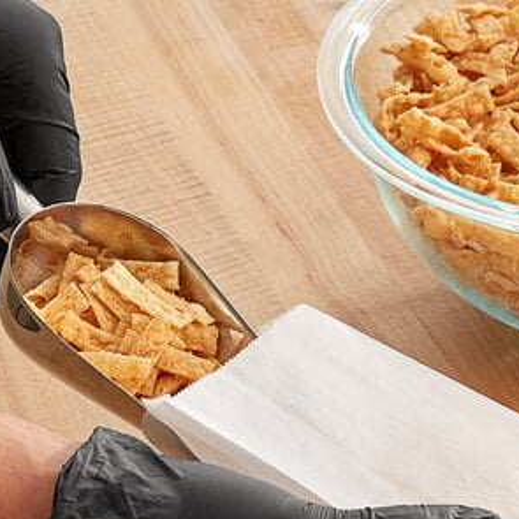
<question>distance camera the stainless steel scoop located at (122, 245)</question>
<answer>108.4 cm</answer>
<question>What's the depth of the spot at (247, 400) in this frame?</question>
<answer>101.8 cm</answer>
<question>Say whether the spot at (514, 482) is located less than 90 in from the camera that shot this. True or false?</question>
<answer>true</answer>
